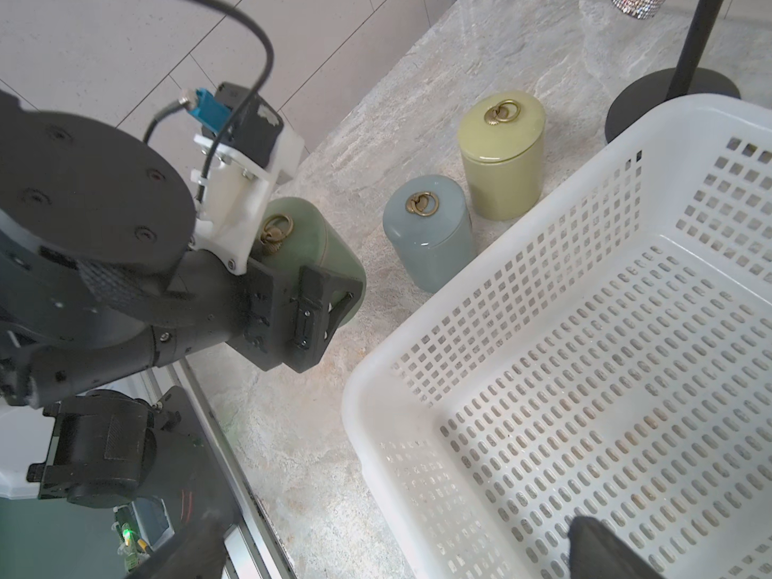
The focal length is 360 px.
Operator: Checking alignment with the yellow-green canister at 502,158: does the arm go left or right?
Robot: right
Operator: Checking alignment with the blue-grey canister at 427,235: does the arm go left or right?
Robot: The blue-grey canister at 427,235? right.
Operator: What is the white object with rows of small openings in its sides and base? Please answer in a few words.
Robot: A white plastic basket
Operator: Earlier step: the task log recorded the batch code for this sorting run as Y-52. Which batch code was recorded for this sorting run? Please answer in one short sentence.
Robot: The recorded batch code was Y-52.
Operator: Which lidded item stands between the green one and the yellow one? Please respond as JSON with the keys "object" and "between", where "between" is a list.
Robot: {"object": "blue-grey canister", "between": ["green canister", "yellow canister"]}
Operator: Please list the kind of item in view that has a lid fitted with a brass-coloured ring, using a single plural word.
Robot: Canisters
